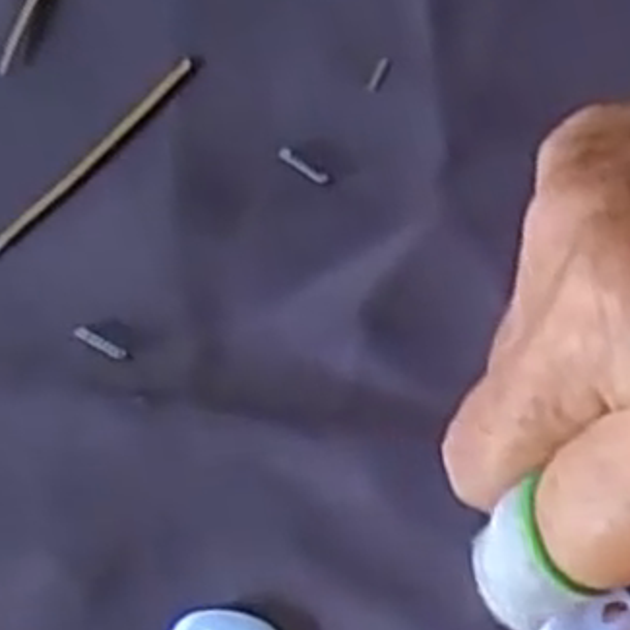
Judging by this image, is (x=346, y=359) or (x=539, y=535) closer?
(x=539, y=535)

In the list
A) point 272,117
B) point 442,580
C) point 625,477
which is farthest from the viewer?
point 272,117

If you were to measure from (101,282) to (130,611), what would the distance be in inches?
2.74

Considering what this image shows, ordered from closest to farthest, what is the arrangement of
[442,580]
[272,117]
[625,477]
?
[625,477]
[442,580]
[272,117]

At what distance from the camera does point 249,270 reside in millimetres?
299

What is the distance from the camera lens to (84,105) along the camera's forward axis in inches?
12.40

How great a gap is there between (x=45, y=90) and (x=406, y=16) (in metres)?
0.081

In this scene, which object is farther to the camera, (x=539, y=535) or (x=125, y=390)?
(x=125, y=390)

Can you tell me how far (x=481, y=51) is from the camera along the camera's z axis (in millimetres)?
314

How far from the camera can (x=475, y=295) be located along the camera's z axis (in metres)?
0.291

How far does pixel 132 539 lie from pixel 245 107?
9.6cm

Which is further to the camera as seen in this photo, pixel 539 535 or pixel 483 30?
pixel 483 30

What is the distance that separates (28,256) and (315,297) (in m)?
0.063

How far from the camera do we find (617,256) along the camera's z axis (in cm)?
19.7

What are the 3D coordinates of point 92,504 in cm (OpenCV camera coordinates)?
(-4.5, 3.9, 29.0)

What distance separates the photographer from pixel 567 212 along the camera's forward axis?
21.4 centimetres

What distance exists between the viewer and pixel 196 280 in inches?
11.82

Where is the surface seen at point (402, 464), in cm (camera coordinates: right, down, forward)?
(1.8, 3.0, 28.3)

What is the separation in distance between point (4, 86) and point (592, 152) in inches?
5.86

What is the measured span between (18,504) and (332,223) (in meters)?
0.087

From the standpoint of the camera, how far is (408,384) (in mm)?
287

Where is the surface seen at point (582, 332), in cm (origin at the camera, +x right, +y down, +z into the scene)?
(3.9, 0.3, 20.2)

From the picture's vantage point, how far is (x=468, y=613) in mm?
275
